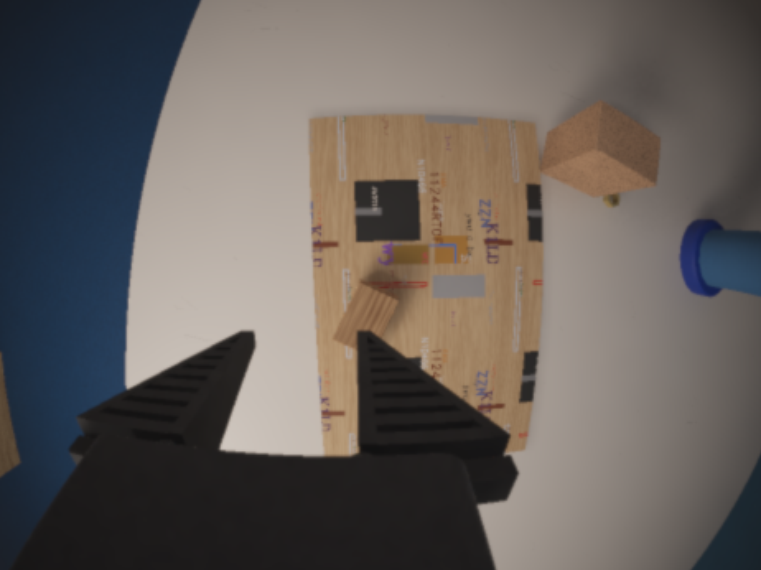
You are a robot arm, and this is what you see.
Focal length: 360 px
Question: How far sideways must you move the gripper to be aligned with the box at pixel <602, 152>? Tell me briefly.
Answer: 18.7 cm to the right to line up with the box at pixel <602, 152>.

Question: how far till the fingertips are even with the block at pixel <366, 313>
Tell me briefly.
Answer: I'd say 15.7 cm.

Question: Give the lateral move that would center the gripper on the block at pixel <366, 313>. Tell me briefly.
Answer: Looks like 2.7 cm to the right.

